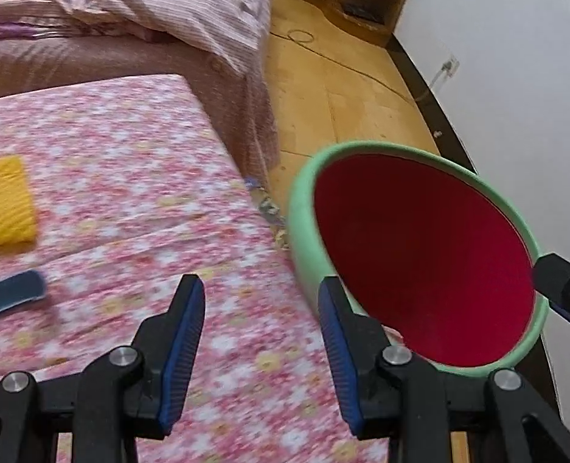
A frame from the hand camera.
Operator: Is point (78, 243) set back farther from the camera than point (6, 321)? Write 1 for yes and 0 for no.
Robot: 1
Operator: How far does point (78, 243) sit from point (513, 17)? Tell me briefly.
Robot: About 58.4 in, straight-line.
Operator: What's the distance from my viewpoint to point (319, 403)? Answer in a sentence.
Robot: That's 7.8 in.
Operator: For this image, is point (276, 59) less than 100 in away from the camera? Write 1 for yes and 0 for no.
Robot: 1
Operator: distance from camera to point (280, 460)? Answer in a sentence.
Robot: It's roughly 6.8 in from the lens.
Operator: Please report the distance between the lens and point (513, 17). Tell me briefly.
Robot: Looks like 40.0 in.
